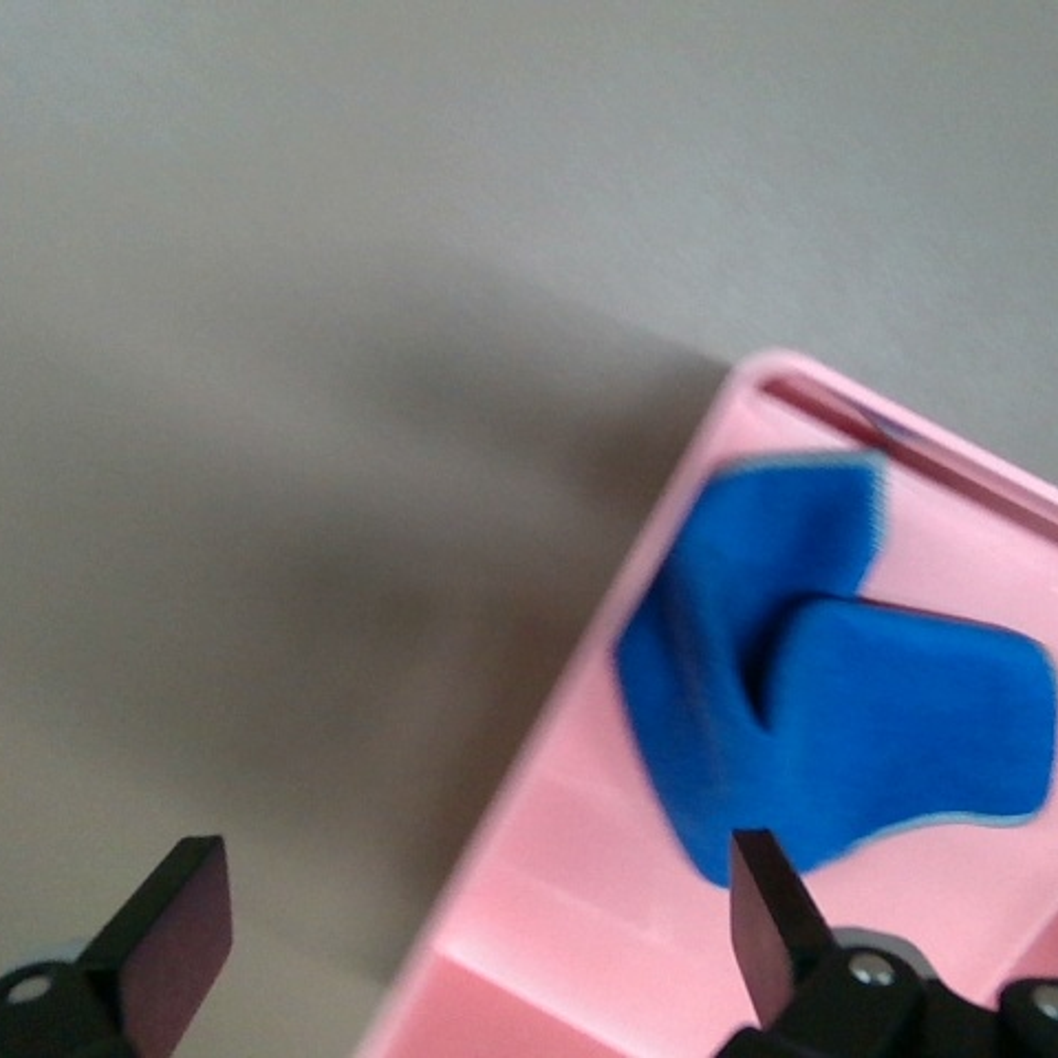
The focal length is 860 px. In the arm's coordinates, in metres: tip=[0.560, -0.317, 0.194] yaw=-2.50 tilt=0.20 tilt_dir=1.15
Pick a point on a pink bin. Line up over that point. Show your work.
Pink bin: at (574, 942)
Spot straight below the gripper: (589, 576)
Error right in the picture ≈ -0.007 m
Error up in the picture ≈ -0.173 m
Picture right, in the arm's axes = (cos(yaw), sin(yaw)) = (cos(-2.50), sin(-2.50)) = (-0.801, -0.598)
Picture up, in the arm's axes = (-sin(yaw), cos(yaw)) = (0.598, -0.801)
Move = error right · picture right + error up · picture up = -0.007 · (-0.801, -0.598) + (-0.173) · (0.598, -0.801) = (-0.098, 0.143) m
Target = tip + move = (0.560, -0.317) + (-0.098, 0.143) = (0.462, -0.174) m
Length of the move = √((-0.098)² + 0.143²) = 0.173 m
Lined up already (within 0.02 m)? 0.173 ≥ 0.02, so no
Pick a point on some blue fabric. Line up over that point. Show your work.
Blue fabric: at (794, 710)
Spot straight below the gripper: (589, 576)
Error right in the picture ≈ 0.079 m
Error up in the picture ≈ -0.035 m
Picture right, in the arm's axes = (cos(yaw), sin(yaw)) = (cos(-2.50), sin(-2.50)) = (-0.801, -0.598)
Picture up, in the arm's axes = (-sin(yaw), cos(yaw)) = (0.598, -0.801)
Move = error right · picture right + error up · picture up = 0.079 · (-0.801, -0.598) + (-0.035) · (0.598, -0.801) = (-0.084, -0.019) m
Target = tip + move = (0.560, -0.317) + (-0.084, -0.019) = (0.476, -0.336) m
Length of the move = √((-0.084)² + (-0.019)²) = 0.086 m
Lined up already (within 0.02 m)? 0.086 ≥ 0.02, so no
